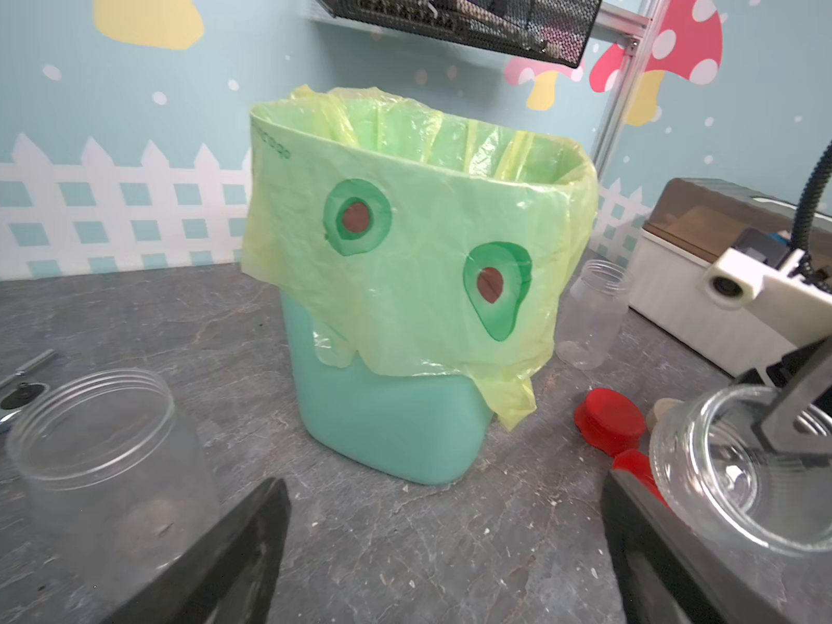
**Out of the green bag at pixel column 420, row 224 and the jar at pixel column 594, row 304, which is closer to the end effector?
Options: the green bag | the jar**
the green bag

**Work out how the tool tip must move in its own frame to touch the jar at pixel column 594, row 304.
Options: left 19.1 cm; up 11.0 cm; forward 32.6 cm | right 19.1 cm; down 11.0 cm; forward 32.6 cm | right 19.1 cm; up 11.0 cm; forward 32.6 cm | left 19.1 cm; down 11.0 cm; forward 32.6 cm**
right 19.1 cm; down 11.0 cm; forward 32.6 cm

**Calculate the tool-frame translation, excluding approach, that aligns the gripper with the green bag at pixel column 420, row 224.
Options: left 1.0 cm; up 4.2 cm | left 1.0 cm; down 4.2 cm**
left 1.0 cm; up 4.2 cm

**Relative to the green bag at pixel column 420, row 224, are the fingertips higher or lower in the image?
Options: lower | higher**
lower

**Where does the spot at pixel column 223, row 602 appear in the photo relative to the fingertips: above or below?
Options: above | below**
below

